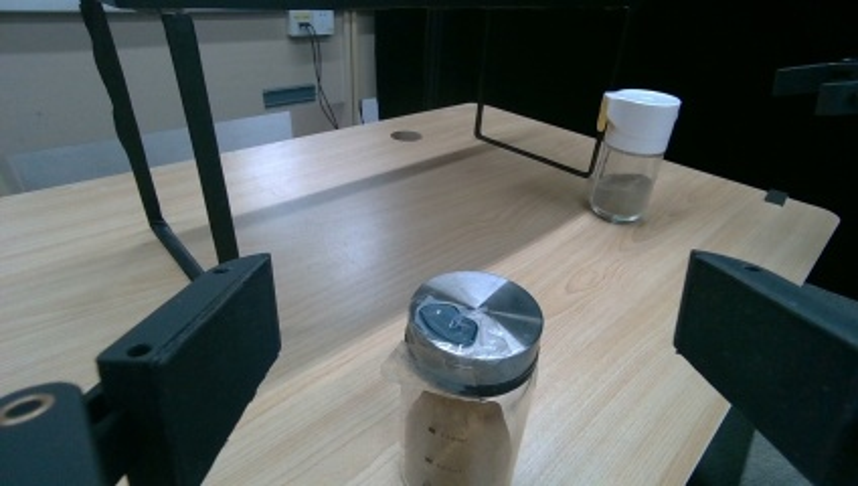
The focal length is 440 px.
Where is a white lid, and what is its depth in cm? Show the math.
Pixel: (638, 114)
Edges: (602, 111), (672, 129)
Span in the image = sqrt((672 - 602)**2 + (129 - 111)**2) = 72 px
Real span ~ 8.5 cm
Depth = focal length * real span / span in the image = 440 * 8.5 / 72 = 51.9 cm
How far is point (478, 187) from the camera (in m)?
0.63
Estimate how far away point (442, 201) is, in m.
0.58
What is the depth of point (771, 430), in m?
0.07
